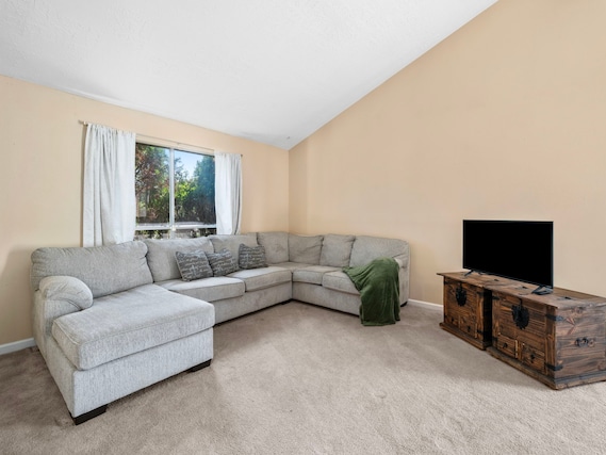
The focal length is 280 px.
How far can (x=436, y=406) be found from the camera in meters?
1.69

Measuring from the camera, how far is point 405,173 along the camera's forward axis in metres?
3.79

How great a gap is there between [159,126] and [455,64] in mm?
3696

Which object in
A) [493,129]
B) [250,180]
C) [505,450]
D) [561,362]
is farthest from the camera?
[250,180]

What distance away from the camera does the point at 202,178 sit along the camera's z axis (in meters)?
4.23

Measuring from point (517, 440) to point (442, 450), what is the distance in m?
0.41

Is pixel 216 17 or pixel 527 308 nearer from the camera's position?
pixel 527 308

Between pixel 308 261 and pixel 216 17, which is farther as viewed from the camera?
pixel 308 261

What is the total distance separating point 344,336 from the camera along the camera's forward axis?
2.78 meters

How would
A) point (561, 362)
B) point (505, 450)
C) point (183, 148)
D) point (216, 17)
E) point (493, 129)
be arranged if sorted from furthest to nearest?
point (183, 148) > point (493, 129) > point (216, 17) > point (561, 362) > point (505, 450)

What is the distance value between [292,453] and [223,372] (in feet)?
3.12

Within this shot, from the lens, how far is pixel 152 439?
152cm

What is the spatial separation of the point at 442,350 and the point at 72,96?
14.0 feet

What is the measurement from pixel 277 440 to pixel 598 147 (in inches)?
137

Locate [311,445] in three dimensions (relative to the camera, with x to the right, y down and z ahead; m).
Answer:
(0.05, 1.10, 1.43)

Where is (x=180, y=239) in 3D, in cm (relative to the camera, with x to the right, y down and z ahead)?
(-152, 14, 361)

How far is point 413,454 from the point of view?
1351mm

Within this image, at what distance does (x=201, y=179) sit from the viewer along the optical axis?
4.22 meters

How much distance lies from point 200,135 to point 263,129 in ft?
3.01

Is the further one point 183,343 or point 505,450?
point 183,343

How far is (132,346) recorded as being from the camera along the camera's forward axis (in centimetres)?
184

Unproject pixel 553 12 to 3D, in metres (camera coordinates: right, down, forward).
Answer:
(2.45, -2.10, 2.65)

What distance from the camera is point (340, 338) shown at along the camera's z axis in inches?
108
